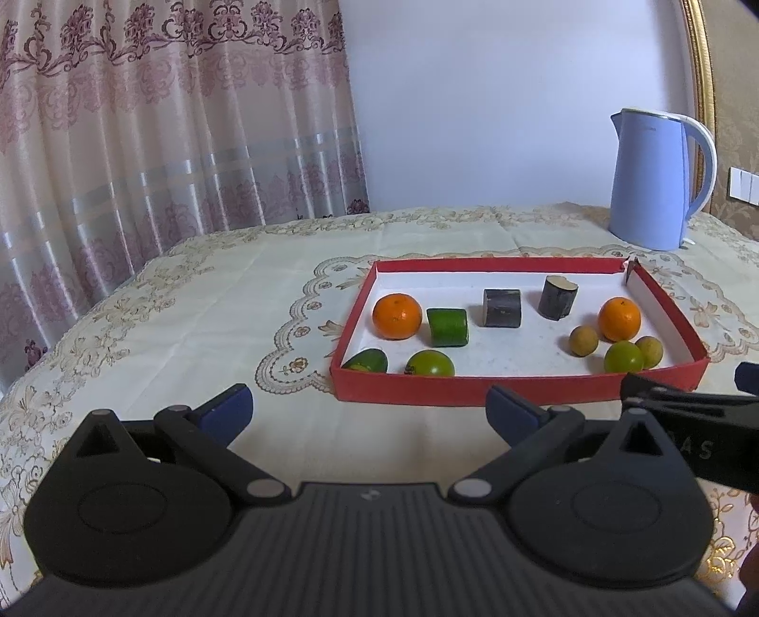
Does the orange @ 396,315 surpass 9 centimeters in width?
No.
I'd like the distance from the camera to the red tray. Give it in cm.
28.7 centimeters.
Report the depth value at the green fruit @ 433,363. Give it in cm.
24.5 centimeters.
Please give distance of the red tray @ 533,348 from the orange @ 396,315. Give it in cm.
12.6 centimeters.
